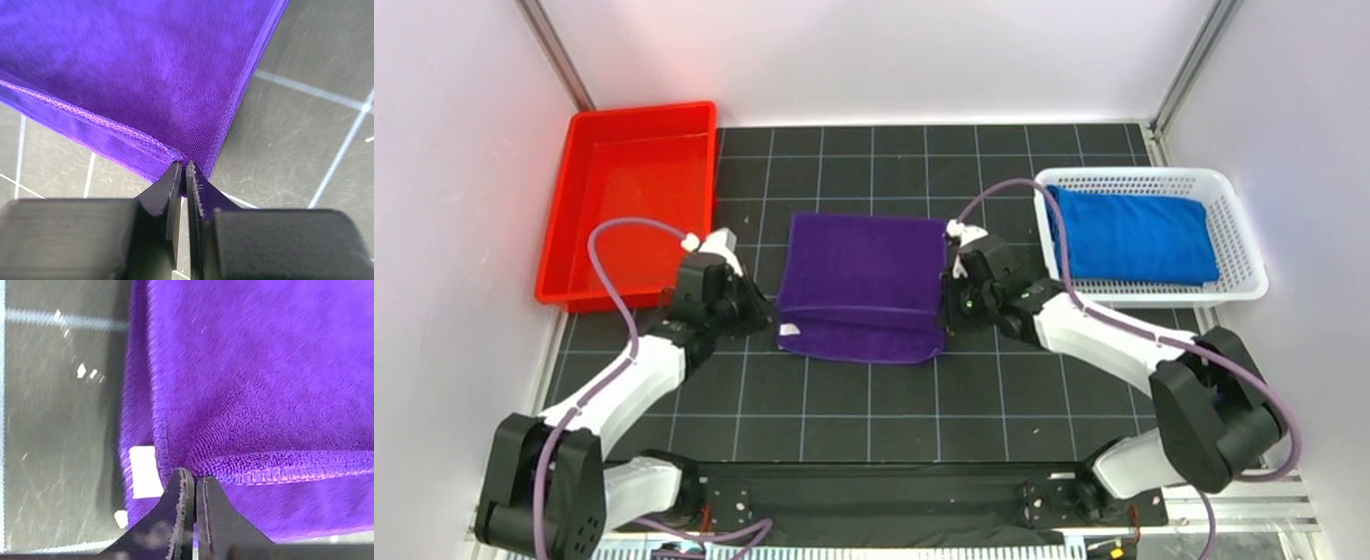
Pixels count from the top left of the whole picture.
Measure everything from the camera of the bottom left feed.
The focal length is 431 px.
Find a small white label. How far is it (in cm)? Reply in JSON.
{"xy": [142, 472], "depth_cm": 21.1}
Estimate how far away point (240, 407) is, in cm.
22.5
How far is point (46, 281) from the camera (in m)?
0.190
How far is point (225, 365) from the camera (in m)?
0.230
